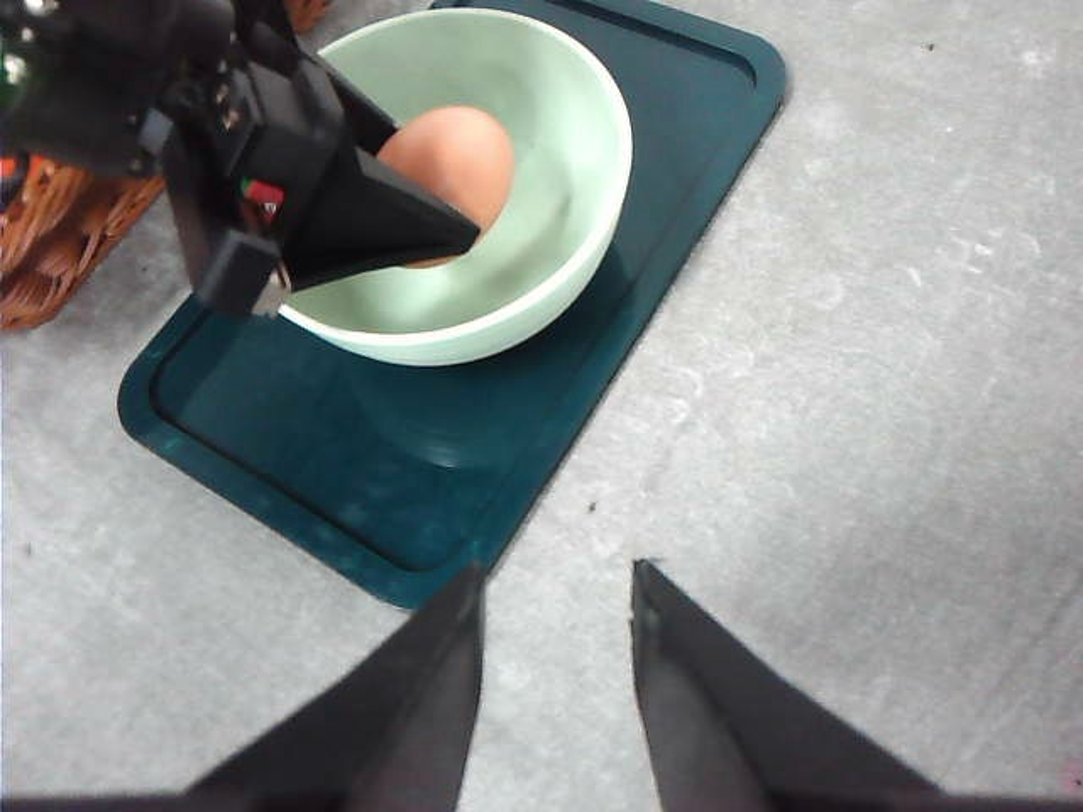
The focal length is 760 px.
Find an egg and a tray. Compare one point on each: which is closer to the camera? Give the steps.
Egg: pixel (452, 151), depth ≈ 23.6 cm
Tray: pixel (403, 474), depth ≈ 26.9 cm
Depths: 23.6 < 26.9
Closer to the camera: egg
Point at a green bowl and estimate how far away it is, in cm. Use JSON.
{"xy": [501, 63], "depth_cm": 27.7}
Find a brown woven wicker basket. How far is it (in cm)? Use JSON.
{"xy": [61, 252], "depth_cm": 29.6}
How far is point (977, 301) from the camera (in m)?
0.274
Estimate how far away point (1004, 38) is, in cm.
31.7
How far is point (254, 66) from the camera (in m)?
0.179
